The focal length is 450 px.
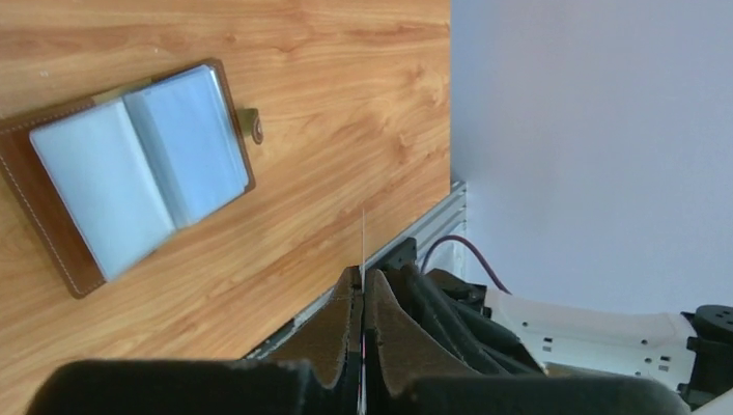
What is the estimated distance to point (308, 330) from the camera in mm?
91

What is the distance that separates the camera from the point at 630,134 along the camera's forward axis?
2.064ft

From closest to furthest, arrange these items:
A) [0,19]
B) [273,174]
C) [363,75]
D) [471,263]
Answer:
[0,19] < [273,174] < [363,75] < [471,263]

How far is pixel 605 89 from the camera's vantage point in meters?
0.63

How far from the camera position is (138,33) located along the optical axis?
0.28 metres

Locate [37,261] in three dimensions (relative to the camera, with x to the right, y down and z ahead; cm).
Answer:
(-18.5, 3.1, 24.8)

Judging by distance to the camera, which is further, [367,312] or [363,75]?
[363,75]

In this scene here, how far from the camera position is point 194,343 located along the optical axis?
0.35 meters

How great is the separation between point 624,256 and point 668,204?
0.340 ft

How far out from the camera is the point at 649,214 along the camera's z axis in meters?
0.65

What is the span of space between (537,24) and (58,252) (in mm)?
641

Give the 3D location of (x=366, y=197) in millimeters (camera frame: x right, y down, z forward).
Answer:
(0, -11, 531)

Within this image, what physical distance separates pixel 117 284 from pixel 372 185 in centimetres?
31.2

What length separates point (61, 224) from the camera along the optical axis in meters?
0.25

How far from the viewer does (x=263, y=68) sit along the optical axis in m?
0.37

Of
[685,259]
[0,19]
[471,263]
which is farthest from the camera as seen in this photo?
[471,263]

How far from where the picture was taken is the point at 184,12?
0.30 m

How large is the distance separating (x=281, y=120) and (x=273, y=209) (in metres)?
0.08

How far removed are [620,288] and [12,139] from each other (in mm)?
782

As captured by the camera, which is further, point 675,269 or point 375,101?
point 675,269

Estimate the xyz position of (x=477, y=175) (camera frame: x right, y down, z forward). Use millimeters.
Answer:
(192, -54, 780)

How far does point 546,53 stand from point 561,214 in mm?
251

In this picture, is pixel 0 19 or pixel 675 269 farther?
pixel 675 269
